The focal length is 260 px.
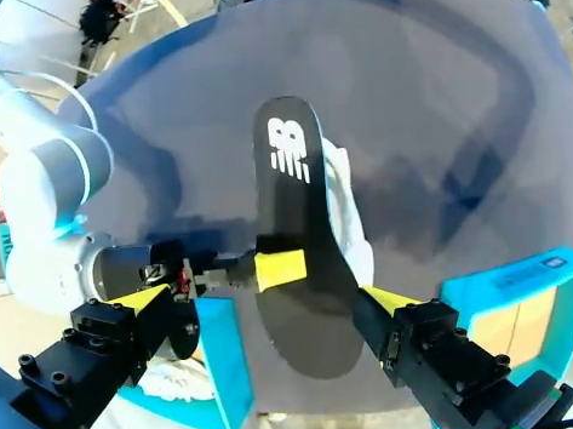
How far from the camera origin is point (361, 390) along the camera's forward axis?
1.485 ft

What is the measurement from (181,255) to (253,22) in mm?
502

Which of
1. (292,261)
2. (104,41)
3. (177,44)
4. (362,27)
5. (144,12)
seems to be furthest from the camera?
(104,41)

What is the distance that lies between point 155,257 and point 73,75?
7.877 ft

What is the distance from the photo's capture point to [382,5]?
37.3 centimetres

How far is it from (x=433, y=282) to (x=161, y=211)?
0.57m

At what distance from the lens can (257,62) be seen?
0.44 meters

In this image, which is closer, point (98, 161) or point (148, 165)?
point (98, 161)

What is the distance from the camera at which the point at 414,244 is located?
0.41m

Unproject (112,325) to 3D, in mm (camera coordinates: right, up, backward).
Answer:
(-53, -36, -61)

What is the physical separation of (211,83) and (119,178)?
0.33m

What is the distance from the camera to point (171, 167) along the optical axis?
0.50 meters

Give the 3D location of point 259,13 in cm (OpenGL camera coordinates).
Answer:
(-4.9, 43.1, -42.8)

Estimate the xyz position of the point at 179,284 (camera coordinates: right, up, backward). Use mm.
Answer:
(-80, -55, -179)

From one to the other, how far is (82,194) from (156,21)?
6.221 feet

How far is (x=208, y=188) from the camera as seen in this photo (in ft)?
1.59

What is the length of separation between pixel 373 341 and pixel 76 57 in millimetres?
2685

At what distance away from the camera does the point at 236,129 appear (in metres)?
0.46

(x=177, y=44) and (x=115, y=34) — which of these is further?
(x=115, y=34)

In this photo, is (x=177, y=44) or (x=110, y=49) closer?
(x=177, y=44)

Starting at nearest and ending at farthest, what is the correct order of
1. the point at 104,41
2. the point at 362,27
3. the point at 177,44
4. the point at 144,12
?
the point at 362,27, the point at 177,44, the point at 144,12, the point at 104,41

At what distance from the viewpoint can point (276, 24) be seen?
1.392 ft

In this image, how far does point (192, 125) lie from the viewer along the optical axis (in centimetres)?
48.2
